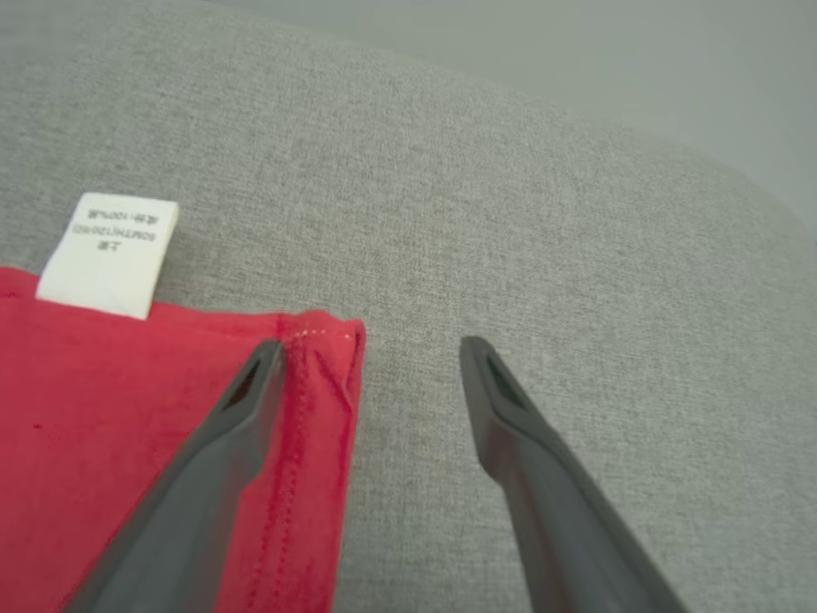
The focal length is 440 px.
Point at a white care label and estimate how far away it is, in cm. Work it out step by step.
Pixel: (111, 252)
Endpoints: (63, 236), (161, 266)
Size in pixels = sqrt((161 - 63)^2 + (266 - 236)^2) = 102 px
Actual size ≈ 2.6 cm
Depth = focal length * actual size / size in pixels = 440 * 2.6 / 102 = 11.2 cm
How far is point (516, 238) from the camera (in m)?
0.17
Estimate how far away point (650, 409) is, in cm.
14.8
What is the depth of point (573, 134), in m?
0.21
